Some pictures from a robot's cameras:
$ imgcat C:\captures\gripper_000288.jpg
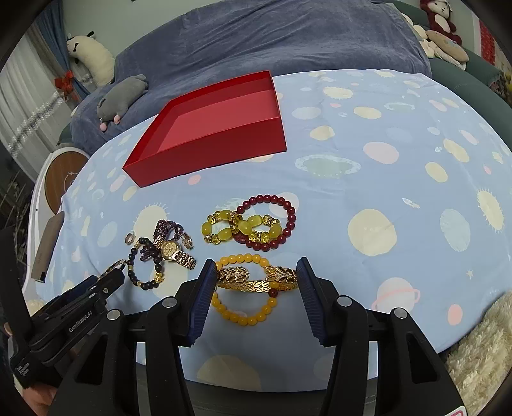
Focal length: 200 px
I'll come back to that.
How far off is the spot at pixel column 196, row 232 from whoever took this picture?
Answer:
7.9 in.
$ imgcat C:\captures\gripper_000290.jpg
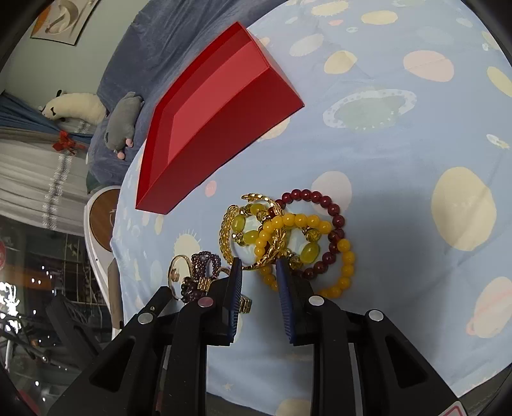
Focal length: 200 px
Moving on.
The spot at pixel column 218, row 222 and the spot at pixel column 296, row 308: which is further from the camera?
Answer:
The spot at pixel column 218, row 222.
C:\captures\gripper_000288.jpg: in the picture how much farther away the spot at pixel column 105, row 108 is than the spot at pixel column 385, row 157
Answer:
24.1 in.
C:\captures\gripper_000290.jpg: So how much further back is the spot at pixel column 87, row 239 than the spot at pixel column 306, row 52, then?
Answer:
26.2 in.
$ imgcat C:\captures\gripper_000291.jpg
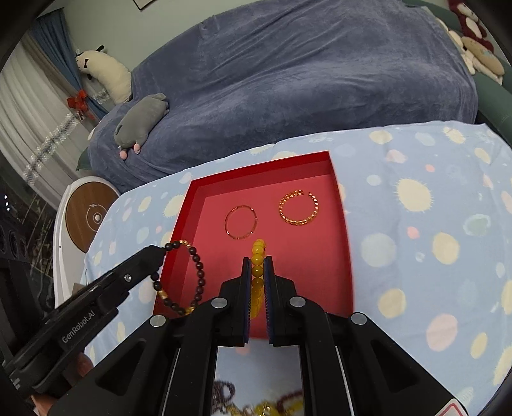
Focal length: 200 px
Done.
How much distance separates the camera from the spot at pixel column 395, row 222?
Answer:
8.4 in.
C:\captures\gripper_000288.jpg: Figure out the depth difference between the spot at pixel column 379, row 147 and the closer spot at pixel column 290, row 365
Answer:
3.6 in.
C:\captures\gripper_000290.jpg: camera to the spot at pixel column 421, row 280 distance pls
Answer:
2.9 in.
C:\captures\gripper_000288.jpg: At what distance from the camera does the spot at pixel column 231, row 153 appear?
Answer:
9.3 in.
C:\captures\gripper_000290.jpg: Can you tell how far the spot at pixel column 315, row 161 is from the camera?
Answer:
5.1 in.
